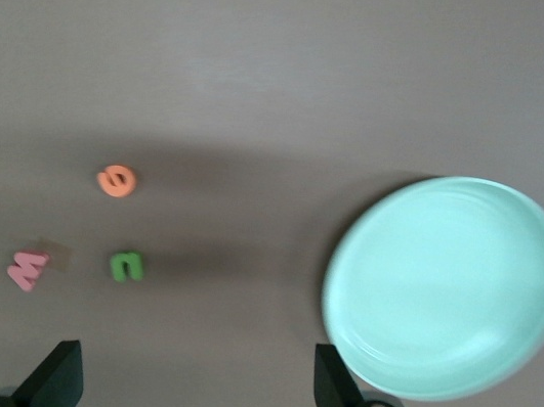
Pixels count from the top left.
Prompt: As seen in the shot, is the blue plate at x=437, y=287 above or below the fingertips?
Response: above

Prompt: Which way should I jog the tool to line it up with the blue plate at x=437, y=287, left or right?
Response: right

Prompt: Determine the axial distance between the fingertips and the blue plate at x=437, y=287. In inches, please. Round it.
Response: 7

